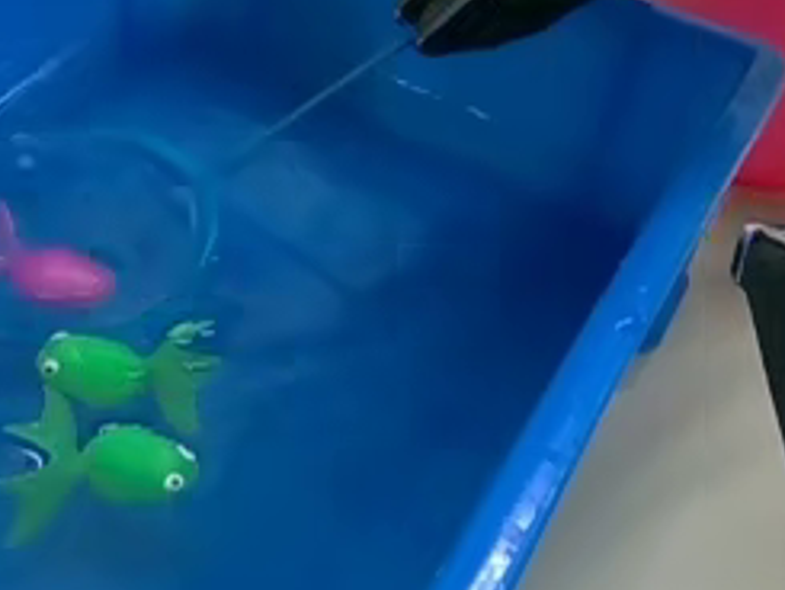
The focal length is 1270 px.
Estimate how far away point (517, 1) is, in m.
0.318
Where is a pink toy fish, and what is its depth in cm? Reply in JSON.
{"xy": [49, 274], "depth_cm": 32.4}
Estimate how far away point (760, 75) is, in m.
0.311
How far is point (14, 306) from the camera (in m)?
0.318
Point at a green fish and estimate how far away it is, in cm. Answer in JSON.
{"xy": [136, 466], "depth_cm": 27.6}
